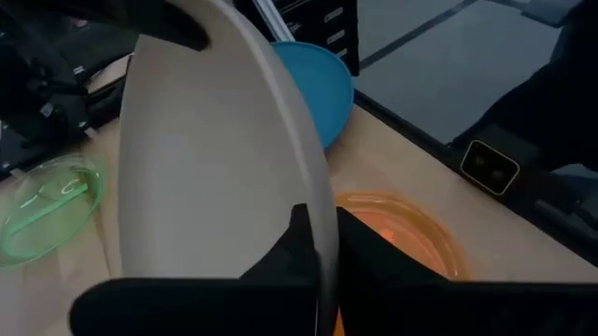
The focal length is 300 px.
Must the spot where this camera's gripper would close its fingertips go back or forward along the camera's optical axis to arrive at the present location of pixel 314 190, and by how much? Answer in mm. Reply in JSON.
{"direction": "back", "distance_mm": 32}

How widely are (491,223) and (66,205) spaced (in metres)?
0.454

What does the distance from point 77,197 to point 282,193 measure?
35.5 cm

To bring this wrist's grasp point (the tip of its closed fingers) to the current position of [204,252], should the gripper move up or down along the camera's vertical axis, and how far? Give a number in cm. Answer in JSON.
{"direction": "down", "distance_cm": 2.6}

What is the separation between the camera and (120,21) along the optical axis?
0.133 metres

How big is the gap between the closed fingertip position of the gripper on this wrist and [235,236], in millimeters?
62

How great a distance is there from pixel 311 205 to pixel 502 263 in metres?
0.231

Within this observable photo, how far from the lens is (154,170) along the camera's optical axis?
19.7cm

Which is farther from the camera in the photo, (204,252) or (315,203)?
(204,252)

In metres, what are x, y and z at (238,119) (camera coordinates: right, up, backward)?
(-0.029, 0.024, -0.141)

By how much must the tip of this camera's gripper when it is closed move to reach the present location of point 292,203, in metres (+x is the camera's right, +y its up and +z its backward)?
(-0.013, 0.006, -0.009)

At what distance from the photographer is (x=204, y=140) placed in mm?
166

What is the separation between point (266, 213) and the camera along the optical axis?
0.440 feet

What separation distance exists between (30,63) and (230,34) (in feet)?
1.319

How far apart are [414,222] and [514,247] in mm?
78

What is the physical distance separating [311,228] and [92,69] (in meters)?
0.593

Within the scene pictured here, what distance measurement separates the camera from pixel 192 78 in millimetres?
159

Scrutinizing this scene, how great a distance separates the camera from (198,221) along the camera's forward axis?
17.4cm

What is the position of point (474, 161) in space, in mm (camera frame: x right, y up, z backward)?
(151, 8, -264)

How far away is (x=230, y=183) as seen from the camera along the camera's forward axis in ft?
0.508

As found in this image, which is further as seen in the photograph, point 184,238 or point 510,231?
point 510,231

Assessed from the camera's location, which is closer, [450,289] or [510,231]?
[450,289]

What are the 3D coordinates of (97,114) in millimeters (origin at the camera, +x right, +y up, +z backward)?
(-298, 84, -438)

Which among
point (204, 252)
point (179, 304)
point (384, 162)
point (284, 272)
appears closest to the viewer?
point (179, 304)

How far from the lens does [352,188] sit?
301 mm

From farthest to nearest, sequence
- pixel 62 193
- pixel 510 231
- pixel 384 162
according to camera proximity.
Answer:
pixel 62 193 > pixel 384 162 > pixel 510 231

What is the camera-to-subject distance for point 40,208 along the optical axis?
362mm
